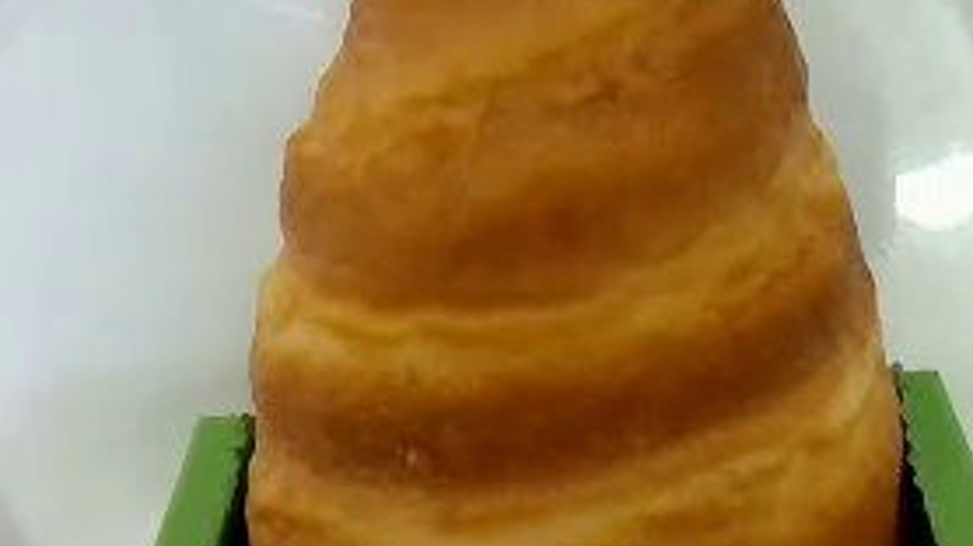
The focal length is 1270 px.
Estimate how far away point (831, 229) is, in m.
0.11
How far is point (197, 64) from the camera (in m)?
0.13
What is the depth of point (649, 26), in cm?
9.9
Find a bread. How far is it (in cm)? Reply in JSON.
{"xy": [579, 484], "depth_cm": 9.9}
